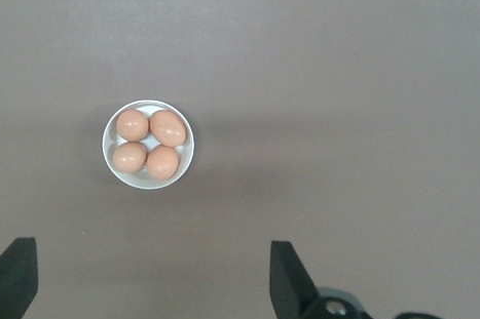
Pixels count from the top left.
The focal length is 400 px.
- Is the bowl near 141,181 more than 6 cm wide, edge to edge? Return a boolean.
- True
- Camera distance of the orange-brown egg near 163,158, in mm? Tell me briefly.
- The depth of the orange-brown egg near 163,158 is 523 mm.
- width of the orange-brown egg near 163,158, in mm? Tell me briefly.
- Width-wise, the orange-brown egg near 163,158 comes in at 42 mm.
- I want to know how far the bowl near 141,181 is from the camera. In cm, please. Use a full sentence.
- The camera is separated from the bowl near 141,181 by 53 cm.
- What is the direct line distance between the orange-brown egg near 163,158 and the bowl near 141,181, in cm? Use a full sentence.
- The distance separating the orange-brown egg near 163,158 and the bowl near 141,181 is roughly 4 cm.
